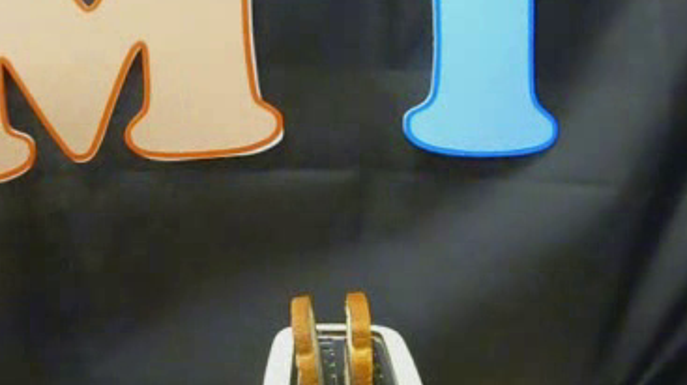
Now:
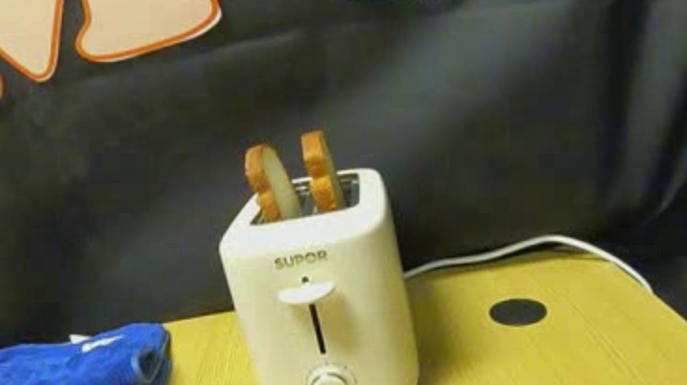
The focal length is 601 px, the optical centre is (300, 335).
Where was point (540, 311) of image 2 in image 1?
out of view
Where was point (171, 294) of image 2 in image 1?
out of view
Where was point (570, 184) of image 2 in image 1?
[562, 362]
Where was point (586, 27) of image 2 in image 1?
[620, 216]
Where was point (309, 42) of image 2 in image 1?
[361, 183]
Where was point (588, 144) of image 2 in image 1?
[589, 326]
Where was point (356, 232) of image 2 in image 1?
out of view
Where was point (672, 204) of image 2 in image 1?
out of view
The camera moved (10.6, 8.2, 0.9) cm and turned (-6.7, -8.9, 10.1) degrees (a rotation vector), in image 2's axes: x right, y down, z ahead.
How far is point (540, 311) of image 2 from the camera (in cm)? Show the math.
In image 1: out of view, so can't triangulate
Depth ≈ 54.0 cm
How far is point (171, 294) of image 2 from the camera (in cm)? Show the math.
In image 1: out of view, so can't triangulate
Depth ≈ 71.7 cm
